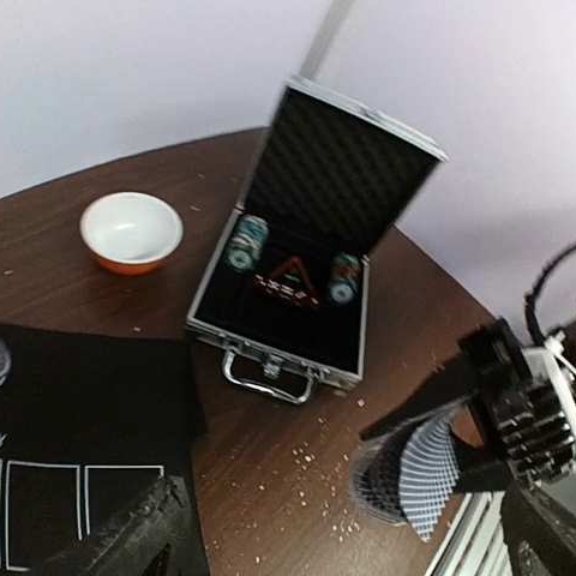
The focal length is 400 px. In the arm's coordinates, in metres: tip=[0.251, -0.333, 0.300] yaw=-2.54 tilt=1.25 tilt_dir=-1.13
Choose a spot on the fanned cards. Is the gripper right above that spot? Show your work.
Fanned cards: at (420, 474)
Spot straight below the gripper: (206, 572)
Gap right in the image ≈ 0.060 m
Gap up in the image ≈ 0.034 m
Image right, in the arm's axes = (cos(yaw), sin(yaw)) = (cos(-2.54), sin(-2.54)) = (-0.824, -0.566)
Image up, in the arm's axes = (-sin(yaw), cos(yaw)) = (0.566, -0.824)
Move = gap right · image right + gap up · image up = 0.060 · (-0.824, -0.566) + 0.034 · (0.566, -0.824) = (-0.030, -0.062) m
Goal = tip + move = (0.251, -0.333) + (-0.030, -0.062) = (0.221, -0.395) m
Distance to move = √((-0.030)² + (-0.062)²) = 0.069 m
Lined up (within 0.02 m)? 0.069 ≥ 0.02, so no
